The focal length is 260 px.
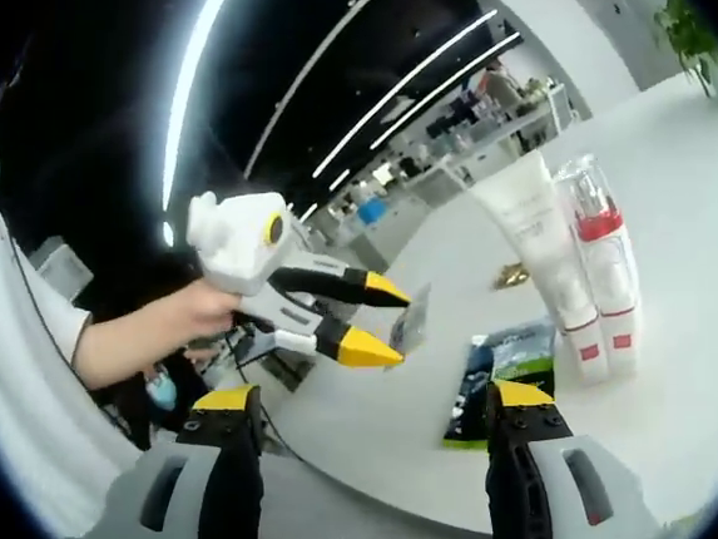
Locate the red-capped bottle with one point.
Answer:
[602, 257]

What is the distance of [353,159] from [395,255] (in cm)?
265.6

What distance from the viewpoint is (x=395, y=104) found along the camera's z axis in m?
4.138

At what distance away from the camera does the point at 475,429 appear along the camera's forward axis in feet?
0.678

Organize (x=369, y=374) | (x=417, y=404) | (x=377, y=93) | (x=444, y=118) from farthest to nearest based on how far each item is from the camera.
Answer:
1. (x=444, y=118)
2. (x=377, y=93)
3. (x=369, y=374)
4. (x=417, y=404)

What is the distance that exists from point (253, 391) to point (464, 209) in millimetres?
942

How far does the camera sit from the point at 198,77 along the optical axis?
1.621 meters

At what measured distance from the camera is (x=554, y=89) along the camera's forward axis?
1042mm

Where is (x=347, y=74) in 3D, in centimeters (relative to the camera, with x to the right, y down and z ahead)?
(-19.7, -278.2, 305.0)

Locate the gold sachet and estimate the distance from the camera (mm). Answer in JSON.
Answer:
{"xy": [515, 275], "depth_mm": 370}

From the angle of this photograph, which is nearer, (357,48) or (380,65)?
(357,48)

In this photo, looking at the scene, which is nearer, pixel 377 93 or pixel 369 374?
pixel 369 374

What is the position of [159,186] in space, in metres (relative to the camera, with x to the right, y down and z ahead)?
(-2.198, -0.911, 2.206)

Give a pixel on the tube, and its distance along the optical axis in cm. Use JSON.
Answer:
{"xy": [539, 238], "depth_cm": 15.7}

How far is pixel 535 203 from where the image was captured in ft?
0.490

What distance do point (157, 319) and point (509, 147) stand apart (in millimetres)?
2983

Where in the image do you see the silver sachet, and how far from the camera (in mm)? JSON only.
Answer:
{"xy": [412, 321], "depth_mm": 211}

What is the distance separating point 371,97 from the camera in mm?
3791

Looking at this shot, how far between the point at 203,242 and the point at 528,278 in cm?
40.3

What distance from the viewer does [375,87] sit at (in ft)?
11.761

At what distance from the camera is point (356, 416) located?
0.372 meters
